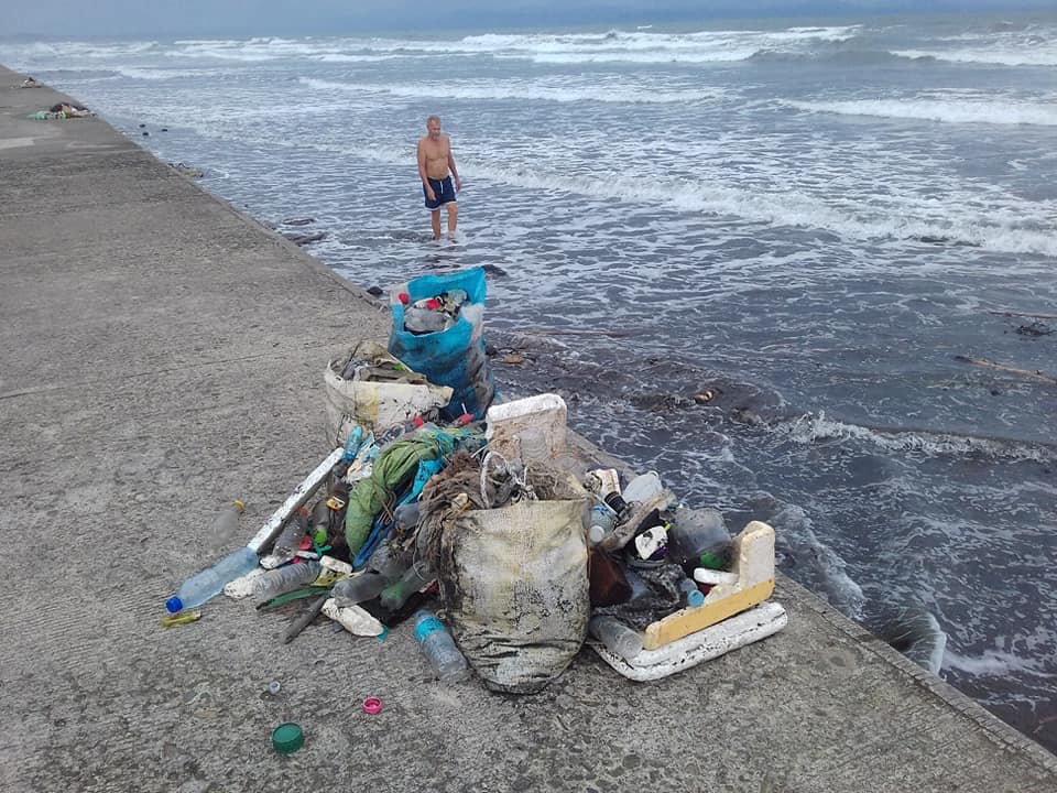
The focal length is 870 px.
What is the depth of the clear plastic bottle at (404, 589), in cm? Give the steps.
Opposite edges: (382, 607), (429, 565)
Real size ≈ 23.0 cm
Size in pixels = √((429 − 382)² + (607 − 565)²) = 63 px
Distance = focal length × real size / size in pixels = 870 × 23.0 / 63 = 317.6 cm
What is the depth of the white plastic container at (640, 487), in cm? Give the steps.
Opposite edges: (622, 495), (661, 481)
Real size ≈ 17.3 cm
Size in pixels = √((661 − 622)² + (495 − 481)²) = 41 px
Distance = focal length × real size / size in pixels = 870 × 17.3 / 41 = 367.1 cm
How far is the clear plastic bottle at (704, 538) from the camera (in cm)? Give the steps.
Opposite edges: (668, 539), (732, 539)
Real size ≈ 23.3 cm
Size in pixels = 732 − 668 = 64 px
Distance = focal length × real size / size in pixels = 870 × 23.3 / 64 = 316.7 cm
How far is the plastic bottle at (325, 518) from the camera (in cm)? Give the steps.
Opposite edges: (325, 498), (325, 533)
Real size ≈ 14.7 cm
Size in pixels = 533 − 498 = 35 px
Distance = focal length × real size / size in pixels = 870 × 14.7 / 35 = 365.4 cm
